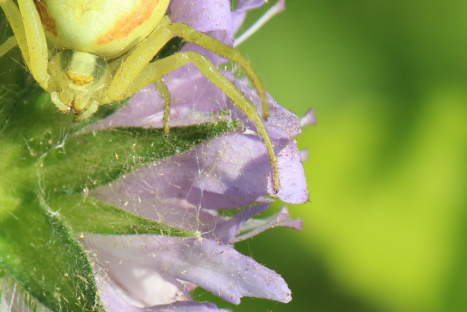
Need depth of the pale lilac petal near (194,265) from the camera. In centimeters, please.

6.3 cm

